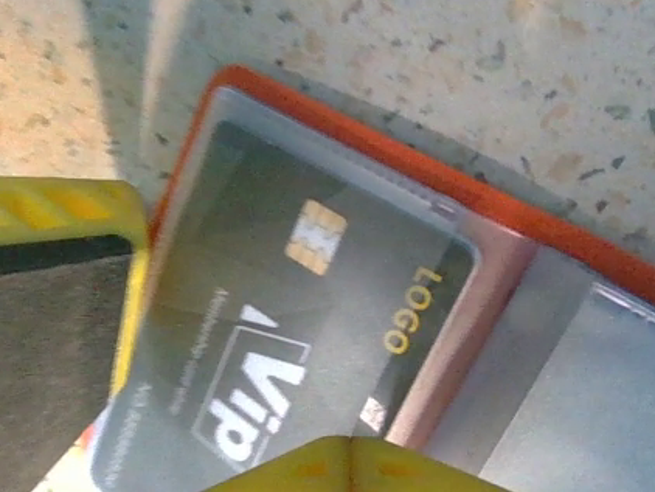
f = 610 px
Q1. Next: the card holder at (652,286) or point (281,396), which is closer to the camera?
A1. The card holder at (652,286).

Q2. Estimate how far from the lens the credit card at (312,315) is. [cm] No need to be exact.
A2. Approximately 10 centimeters.

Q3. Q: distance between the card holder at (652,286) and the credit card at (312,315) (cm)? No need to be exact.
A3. Approximately 5 centimeters.

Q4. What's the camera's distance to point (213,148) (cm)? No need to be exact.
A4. Approximately 11 centimeters.

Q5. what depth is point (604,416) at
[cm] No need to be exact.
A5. Approximately 9 centimeters.

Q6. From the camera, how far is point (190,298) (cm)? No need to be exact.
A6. Approximately 12 centimeters.

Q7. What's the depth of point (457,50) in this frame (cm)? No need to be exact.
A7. Approximately 10 centimeters.

